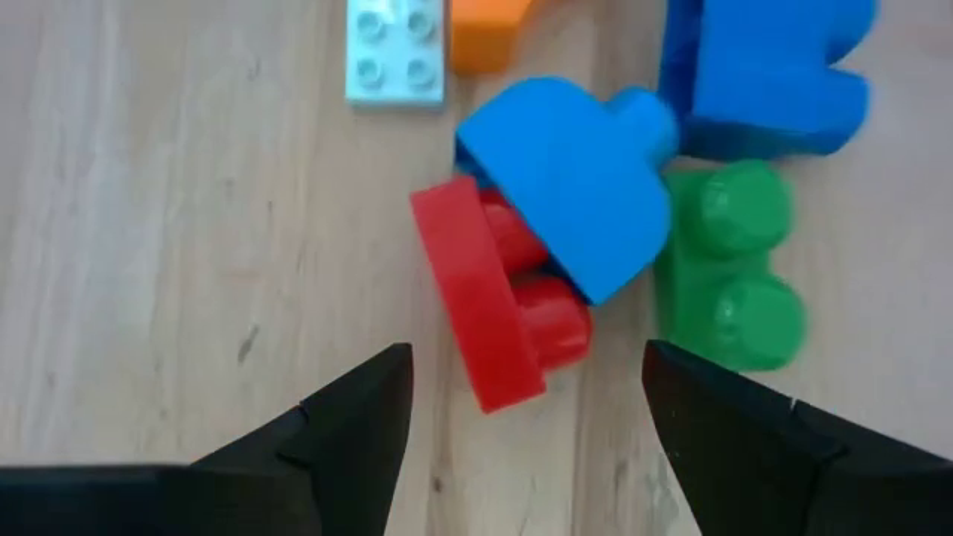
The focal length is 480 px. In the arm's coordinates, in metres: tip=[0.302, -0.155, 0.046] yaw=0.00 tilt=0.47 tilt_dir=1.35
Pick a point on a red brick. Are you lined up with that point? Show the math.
Red brick: at (499, 304)
Spot straight below the gripper: (510, 352)
Gap right in the image ≈ -0.002 m
Gap up in the image ≈ 0.013 m
Image right, in the arm's axes = (cos(yaw), sin(yaw)) = (cos(0.00), sin(0.00)) = (1.000, 0.000)
Image up, in the arm's axes = (-sin(yaw), cos(yaw)) = (0.000, 1.000)
Move = gap right × image right + gap up × image up = -0.002 × (1.000, 0.000) + 0.013 × (0.000, 1.000) = (-0.002, 0.013) m
Goal = tip + move = (0.302, -0.155) + (-0.002, 0.013) = (0.300, -0.142) m
Length of the move = √((-0.002)² + 0.013²) = 0.013 m
Lined up (within 0.02 m)? 0.013 < 0.02, so yes
